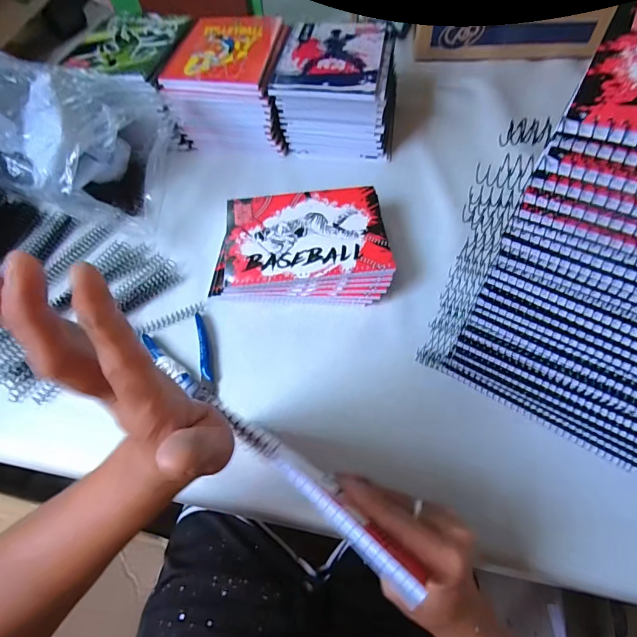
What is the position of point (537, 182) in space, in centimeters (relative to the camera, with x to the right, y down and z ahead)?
(12.6, -7.9, 22.4)

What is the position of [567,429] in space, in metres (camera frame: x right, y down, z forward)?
(0.243, 0.108, 0.378)

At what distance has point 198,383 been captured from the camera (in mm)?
429

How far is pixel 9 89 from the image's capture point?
1.547 feet

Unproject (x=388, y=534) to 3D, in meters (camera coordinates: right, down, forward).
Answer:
(0.044, 0.134, 0.240)

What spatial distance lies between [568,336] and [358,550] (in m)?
0.232

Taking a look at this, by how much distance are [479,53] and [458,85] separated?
99 millimetres

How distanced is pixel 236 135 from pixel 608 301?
0.558m

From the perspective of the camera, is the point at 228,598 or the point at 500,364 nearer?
the point at 500,364

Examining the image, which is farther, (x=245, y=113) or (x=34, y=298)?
(x=245, y=113)

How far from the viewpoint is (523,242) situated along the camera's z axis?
10.41 inches

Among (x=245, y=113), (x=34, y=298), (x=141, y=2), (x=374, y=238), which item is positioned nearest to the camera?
(x=34, y=298)

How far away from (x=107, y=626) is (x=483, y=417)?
548mm

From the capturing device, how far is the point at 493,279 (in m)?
0.319

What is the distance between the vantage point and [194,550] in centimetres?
48.1

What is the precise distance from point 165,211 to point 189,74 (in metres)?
0.203

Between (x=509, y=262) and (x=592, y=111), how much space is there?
0.116 m

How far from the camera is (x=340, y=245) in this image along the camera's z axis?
0.470 m

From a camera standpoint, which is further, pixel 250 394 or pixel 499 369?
pixel 250 394

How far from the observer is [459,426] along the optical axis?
1.308ft

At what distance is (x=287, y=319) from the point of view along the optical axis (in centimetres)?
47.3

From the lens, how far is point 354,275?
1.475ft

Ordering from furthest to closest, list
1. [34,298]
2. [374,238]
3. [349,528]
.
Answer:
[374,238]
[349,528]
[34,298]
